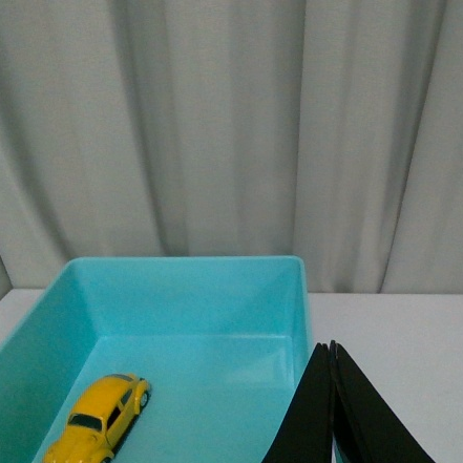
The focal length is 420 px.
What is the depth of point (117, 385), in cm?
36.5
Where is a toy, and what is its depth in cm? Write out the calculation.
Location: (77, 461)
Edge pixels: (69, 413), (119, 442)
Size in pixels = √((119 - 69)² + (442 - 413)²) = 58 px
Actual size ≈ 4.7 cm
Distance from the camera = focal length · actual size / size in pixels = 420 · 4.7 / 58 = 34.0 cm
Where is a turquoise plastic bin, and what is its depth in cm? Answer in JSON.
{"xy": [212, 328], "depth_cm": 47.2}
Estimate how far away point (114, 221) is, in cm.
48.8
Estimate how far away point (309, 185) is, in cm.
46.6
